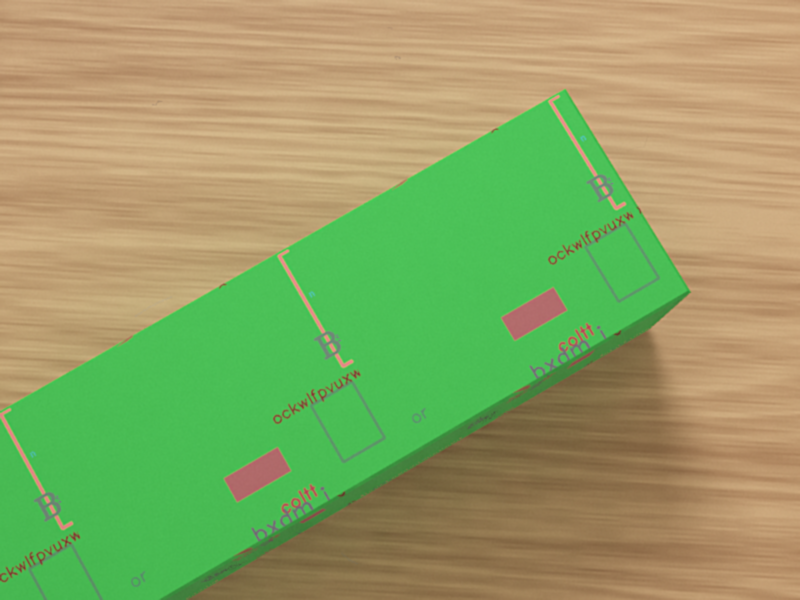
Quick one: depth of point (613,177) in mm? ~420 millimetres
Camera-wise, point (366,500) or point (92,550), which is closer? Point (92,550)
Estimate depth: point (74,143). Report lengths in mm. ~498 millimetres
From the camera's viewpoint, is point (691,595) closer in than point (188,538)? No
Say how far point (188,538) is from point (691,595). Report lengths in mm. ~159 millimetres
